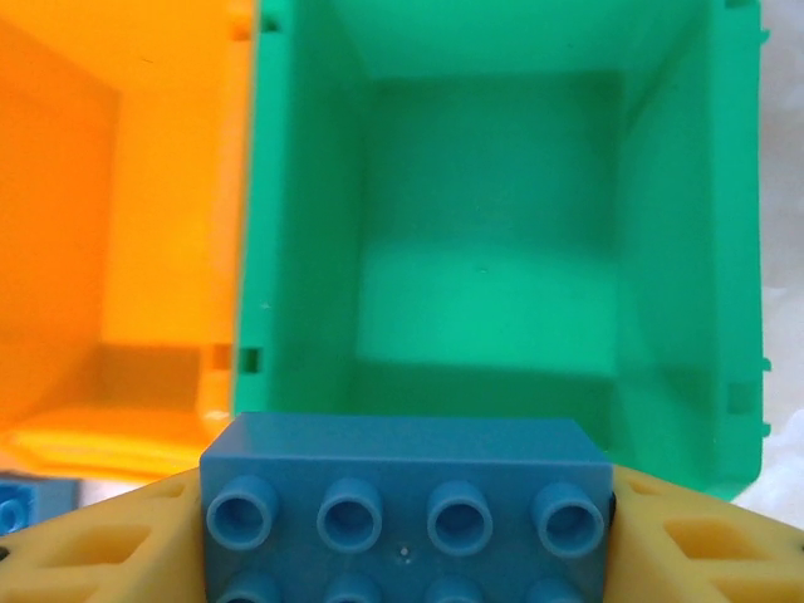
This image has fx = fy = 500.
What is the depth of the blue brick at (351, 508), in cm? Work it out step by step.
Real span ≈ 5.9 cm
Edges: (202, 508), (613, 508)
Apparent span = 613 - 202 = 411 px
Distance from the camera = focal length × real span / apparent span = 500 × 5.9 / 411 = 7.2 cm
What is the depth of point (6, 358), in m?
0.190
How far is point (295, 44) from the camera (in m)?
0.138
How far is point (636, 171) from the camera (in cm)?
17.0
